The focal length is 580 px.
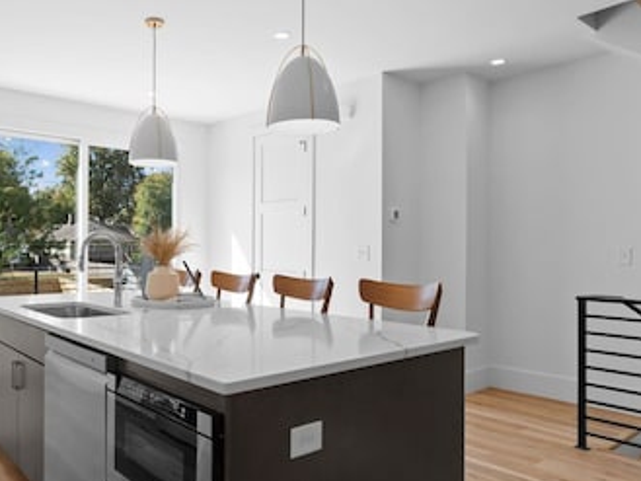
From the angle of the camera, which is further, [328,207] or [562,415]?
[328,207]

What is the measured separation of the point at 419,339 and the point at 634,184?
3065 millimetres

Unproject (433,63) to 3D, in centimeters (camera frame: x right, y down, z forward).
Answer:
(78, -129, 445)

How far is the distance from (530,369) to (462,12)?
275 cm

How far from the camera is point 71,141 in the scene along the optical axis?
5023 millimetres

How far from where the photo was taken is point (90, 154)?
5.18 meters

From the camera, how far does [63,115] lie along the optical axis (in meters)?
4.93

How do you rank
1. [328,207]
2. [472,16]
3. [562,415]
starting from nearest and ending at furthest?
[472,16] → [562,415] → [328,207]

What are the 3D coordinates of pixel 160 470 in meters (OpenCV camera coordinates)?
(-0.45, 0.65, 1.57)

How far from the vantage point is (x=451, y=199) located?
482cm

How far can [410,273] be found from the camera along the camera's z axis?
16.1 feet

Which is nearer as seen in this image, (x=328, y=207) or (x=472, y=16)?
(x=472, y=16)

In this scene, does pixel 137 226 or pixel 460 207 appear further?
pixel 137 226

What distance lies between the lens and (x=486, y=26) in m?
3.75

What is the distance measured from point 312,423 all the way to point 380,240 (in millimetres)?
3066

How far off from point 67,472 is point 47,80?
11.2ft

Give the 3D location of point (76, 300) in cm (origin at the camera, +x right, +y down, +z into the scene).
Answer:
(-129, 32, 287)

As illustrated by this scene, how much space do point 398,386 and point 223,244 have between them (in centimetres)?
429

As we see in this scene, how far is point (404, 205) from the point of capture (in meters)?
4.82

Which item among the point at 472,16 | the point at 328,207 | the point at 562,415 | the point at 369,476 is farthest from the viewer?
the point at 328,207

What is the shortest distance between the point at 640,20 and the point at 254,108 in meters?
3.01

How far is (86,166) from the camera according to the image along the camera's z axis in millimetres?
5103

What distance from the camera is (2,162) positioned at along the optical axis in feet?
15.1
